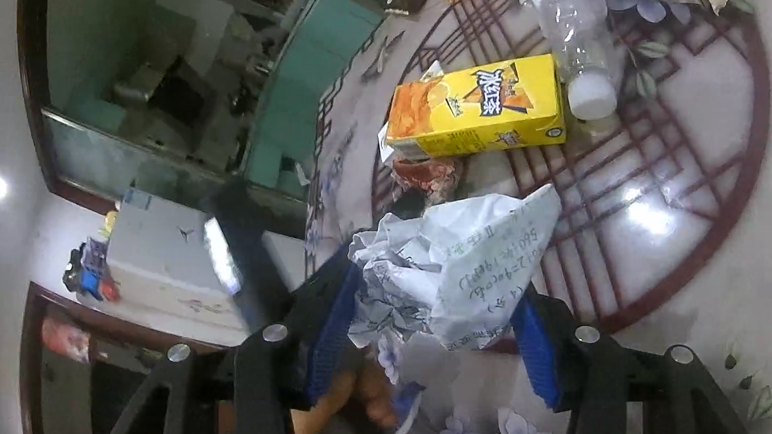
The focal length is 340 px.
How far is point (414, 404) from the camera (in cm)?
25.9
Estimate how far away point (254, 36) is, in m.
2.774
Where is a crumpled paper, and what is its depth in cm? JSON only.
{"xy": [457, 271], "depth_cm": 9.4}
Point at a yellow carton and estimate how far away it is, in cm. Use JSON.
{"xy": [479, 111], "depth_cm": 22.7}
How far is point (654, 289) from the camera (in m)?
0.150
